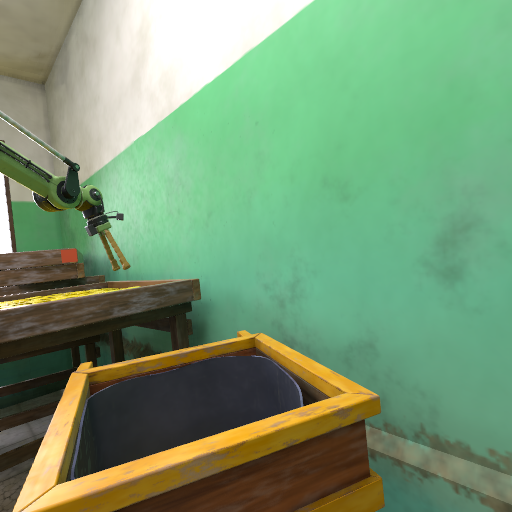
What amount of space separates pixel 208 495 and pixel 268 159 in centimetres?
83.6

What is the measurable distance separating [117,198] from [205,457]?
5.811 ft

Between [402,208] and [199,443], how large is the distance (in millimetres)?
598

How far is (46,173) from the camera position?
92.6 cm

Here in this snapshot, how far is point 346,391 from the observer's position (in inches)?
19.71

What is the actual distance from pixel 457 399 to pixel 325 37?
882 mm

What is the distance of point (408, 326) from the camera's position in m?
0.719

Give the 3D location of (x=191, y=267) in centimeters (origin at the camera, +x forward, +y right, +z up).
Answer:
(135.7, -27.0, -4.8)

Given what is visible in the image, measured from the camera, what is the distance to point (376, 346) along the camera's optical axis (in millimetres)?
779

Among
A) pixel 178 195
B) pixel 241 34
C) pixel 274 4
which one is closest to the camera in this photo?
pixel 274 4

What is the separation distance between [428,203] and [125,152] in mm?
1575

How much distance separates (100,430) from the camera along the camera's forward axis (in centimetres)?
66.2

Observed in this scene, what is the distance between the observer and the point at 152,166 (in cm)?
153.3

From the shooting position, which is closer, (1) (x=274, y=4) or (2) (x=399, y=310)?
(2) (x=399, y=310)

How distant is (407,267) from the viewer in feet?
2.327

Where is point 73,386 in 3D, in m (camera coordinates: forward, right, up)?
(0.644, -0.363, -0.259)

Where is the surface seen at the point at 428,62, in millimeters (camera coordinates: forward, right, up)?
(645, 344, 385)

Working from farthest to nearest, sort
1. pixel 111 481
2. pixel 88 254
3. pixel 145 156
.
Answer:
pixel 88 254, pixel 145 156, pixel 111 481

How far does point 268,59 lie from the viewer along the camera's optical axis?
95.0 cm

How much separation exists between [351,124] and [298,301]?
0.490 metres

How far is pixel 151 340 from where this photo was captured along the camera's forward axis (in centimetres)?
170.7

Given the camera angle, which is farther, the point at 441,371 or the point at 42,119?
the point at 42,119

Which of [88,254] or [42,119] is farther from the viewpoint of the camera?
[42,119]
